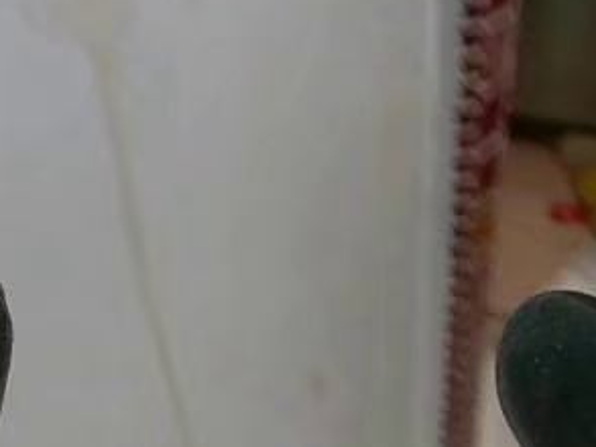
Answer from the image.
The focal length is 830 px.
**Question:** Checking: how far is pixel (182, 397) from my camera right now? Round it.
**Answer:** Looks like 50 centimeters.

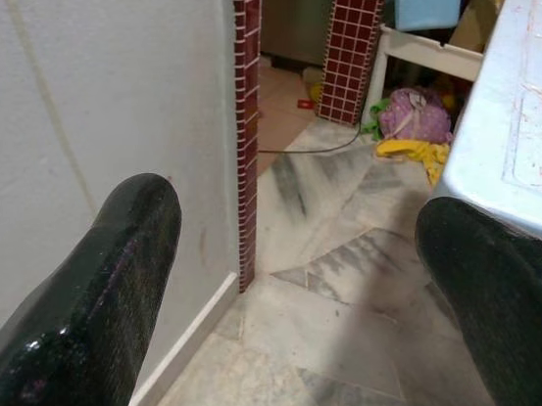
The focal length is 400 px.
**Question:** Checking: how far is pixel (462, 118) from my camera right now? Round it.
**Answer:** Looks like 28 centimeters.

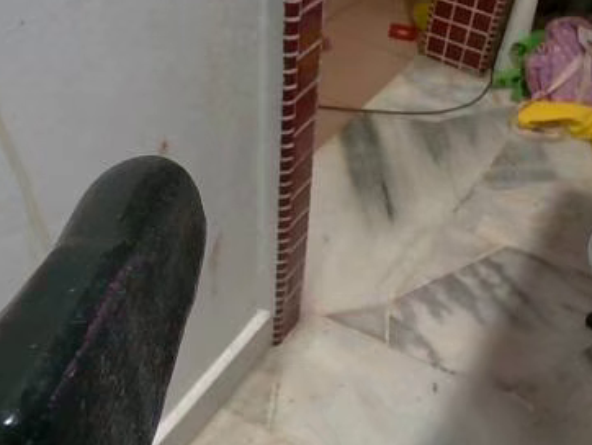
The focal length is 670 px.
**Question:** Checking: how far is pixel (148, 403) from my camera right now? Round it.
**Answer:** Looks like 8 centimeters.

